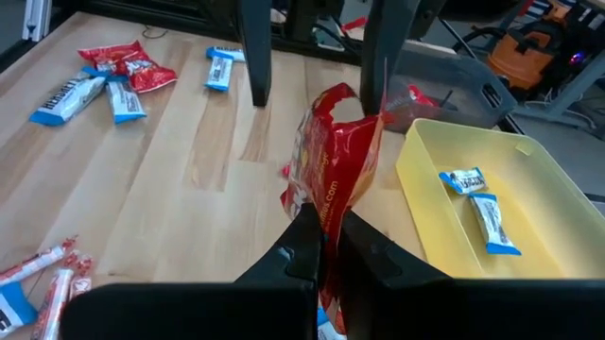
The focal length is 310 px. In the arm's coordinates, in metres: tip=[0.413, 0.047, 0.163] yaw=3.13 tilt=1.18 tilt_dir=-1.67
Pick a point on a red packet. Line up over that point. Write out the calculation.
Red packet: at (326, 193)
Going straight down, the gripper lands at: (330, 220)
Error right in the picture ≈ -0.008 m
Error up in the picture ≈ -0.007 m, after correcting for the viewing angle (in raw pixels, the point is above the landing spot)
Picture right, in the arm's axes = (cos(yaw), sin(yaw)) = (cos(3.13), sin(3.13)) = (-1.000, 0.012)
Picture up, in the arm's axes = (-sin(yaw), cos(yaw)) = (-0.012, -1.000)
Move = error right · picture right + error up · picture up = -0.008 · (-1.000, 0.012) + (-0.007) · (-0.012, -1.000) = (0.008, 0.007) m
New position = tip + move = (0.413, 0.047) + (0.008, 0.007) = (0.421, 0.054) m
Distance to move = √(0.008² + 0.007²) = 0.011 m
Lined up already (within 0.02 m)? 0.011 < 0.02, so yes
